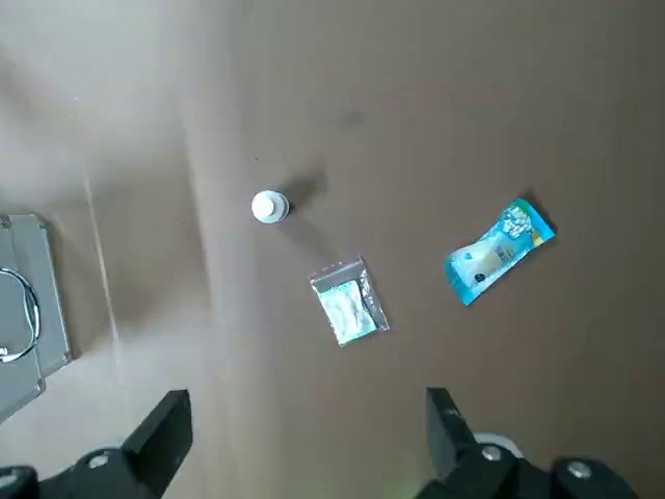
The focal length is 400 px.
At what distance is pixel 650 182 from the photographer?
24.13 inches

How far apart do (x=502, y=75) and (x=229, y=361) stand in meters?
0.62

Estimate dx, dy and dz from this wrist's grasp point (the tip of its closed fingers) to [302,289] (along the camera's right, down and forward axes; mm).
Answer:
(-41, 6, 488)

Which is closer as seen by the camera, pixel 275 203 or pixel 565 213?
pixel 275 203

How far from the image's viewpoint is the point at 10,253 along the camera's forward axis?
0.56 m

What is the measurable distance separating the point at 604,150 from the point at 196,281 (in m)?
0.67

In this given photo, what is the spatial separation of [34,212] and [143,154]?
205 mm

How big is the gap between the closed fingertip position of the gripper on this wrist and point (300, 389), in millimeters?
537

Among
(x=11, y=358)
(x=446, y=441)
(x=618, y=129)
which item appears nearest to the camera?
(x=446, y=441)

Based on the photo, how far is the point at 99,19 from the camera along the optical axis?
60.9 cm

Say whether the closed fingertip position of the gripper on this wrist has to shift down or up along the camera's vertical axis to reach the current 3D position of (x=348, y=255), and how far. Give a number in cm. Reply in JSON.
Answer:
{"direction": "up", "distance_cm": 4.8}

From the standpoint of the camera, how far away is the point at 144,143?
0.63 meters

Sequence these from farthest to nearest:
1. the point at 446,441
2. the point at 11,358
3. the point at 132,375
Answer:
the point at 132,375 > the point at 11,358 > the point at 446,441

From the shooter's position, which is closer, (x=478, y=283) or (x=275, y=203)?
(x=275, y=203)

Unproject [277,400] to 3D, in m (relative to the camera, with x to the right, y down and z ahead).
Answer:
(-0.093, 0.247, 0.664)

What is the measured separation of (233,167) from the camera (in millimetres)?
627

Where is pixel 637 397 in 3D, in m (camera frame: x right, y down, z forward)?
(0.493, 0.238, 0.649)

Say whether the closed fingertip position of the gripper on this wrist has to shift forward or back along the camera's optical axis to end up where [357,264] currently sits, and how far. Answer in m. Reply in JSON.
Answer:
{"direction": "forward", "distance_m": 0.482}

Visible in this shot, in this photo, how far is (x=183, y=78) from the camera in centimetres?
61.5

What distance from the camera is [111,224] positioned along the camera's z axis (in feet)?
2.10

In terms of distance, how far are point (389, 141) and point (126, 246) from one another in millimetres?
449

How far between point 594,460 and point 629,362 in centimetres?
17.3

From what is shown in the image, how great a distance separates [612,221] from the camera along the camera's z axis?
24.43 inches

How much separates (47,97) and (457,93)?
63.5 centimetres

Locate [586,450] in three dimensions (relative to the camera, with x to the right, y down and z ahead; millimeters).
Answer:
(418, 330, 660)

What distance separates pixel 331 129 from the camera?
0.62 metres

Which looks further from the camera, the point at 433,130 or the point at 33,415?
the point at 33,415
